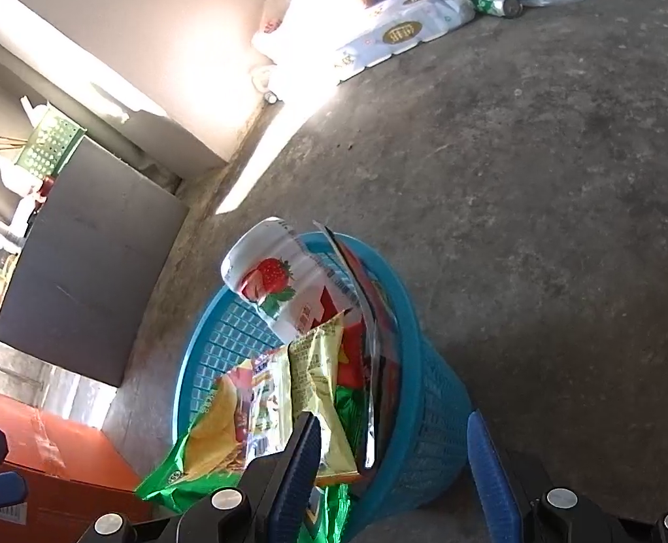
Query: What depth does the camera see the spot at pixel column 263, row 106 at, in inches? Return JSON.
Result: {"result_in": 46.6}
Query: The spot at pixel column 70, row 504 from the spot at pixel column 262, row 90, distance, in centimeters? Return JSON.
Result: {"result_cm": 118.1}
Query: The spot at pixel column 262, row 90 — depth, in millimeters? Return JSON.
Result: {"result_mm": 1164}
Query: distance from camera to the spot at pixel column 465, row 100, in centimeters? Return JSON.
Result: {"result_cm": 64.2}
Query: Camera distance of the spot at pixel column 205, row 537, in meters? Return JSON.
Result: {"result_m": 0.061}
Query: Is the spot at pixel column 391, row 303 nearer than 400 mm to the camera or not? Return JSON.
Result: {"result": true}
